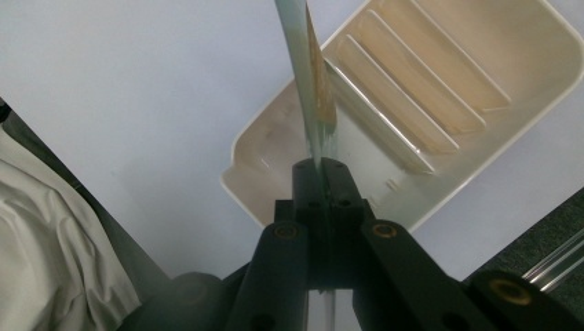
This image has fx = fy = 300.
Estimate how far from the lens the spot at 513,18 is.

~21.0 cm

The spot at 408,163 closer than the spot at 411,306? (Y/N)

N

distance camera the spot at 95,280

~43.6 cm

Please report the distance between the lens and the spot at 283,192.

~30.3 cm

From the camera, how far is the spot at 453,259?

~29.7 cm

